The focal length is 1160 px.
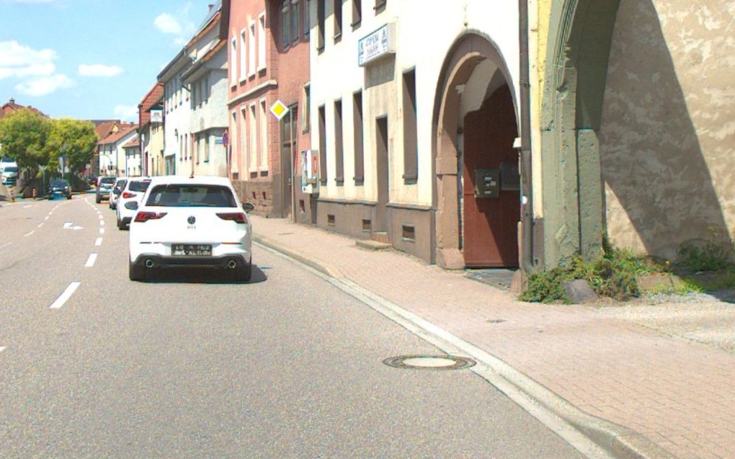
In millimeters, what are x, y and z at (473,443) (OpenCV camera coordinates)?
(600, 1157, 6722)

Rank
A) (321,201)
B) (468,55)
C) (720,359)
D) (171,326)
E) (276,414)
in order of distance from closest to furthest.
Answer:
(276,414) → (720,359) → (171,326) → (468,55) → (321,201)

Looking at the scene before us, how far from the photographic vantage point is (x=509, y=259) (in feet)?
59.3

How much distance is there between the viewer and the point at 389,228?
21.8 meters

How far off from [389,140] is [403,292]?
743 centimetres

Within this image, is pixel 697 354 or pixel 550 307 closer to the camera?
pixel 697 354

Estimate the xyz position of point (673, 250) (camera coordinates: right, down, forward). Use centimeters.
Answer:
(359, 23, 1392)

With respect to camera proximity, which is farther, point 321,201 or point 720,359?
point 321,201

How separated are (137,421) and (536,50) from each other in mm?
7884

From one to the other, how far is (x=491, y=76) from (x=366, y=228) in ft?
20.8

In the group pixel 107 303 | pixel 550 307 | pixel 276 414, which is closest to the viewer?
pixel 276 414

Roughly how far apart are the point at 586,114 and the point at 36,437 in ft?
27.7

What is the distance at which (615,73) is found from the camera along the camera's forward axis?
1368cm

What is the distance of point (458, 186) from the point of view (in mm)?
17956

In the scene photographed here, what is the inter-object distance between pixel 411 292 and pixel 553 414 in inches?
286

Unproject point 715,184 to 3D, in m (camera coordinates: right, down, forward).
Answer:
(4.13, -0.51, 14.04)

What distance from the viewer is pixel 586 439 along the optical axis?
698cm

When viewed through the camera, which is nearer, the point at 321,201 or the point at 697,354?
the point at 697,354

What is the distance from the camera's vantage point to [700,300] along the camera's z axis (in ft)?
41.1

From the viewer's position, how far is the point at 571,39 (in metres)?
13.0

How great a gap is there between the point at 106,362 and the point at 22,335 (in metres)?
1.80

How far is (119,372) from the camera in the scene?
28.8ft

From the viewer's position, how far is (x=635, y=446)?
6.51 metres
